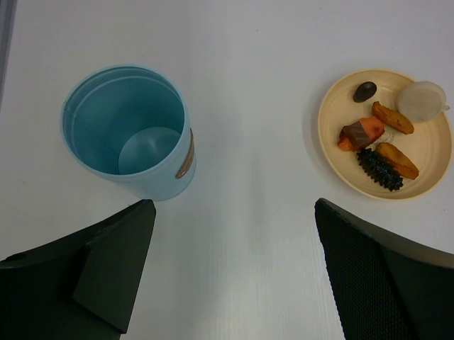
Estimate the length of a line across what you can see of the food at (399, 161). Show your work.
Real span: about 6.9 cm
Opposite edges: (380, 143), (416, 178)
Apparent span = sqrt((416 - 380)^2 + (178 - 143)^2) = 50 px
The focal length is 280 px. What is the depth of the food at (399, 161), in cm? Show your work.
Distance = focal length * real span / apparent span = 280 * 6.9 / 50 = 38.6 cm
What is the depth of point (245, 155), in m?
0.39
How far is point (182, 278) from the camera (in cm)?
35.2
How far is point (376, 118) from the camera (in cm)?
39.8
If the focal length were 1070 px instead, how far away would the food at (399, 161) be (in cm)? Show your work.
Distance = focal length * real span / apparent span = 1070 * 6.9 / 50 = 147.7 cm
